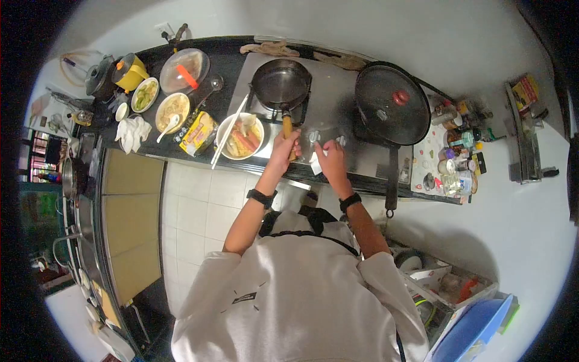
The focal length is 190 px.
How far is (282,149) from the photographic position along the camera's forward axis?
0.454 m

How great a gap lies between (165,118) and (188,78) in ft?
0.610

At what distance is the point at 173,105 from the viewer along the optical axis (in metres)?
0.561

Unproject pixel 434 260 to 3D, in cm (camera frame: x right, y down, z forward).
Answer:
(80.0, 48.2, 80.9)

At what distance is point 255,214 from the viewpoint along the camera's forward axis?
1.371ft

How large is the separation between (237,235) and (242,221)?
33mm

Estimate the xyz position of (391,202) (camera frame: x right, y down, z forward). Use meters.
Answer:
(0.245, 0.062, 0.454)

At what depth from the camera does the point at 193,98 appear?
0.608 meters

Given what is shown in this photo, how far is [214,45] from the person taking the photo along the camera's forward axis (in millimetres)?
578

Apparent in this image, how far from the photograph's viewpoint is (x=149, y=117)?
2.188ft

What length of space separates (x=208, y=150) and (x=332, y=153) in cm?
42.7

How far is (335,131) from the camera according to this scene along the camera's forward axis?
0.632 metres

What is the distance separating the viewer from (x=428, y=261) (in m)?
0.834

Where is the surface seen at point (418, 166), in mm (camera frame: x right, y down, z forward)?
(505, -57, 679)

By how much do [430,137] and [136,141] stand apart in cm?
130.9

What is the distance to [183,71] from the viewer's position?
0.514 meters
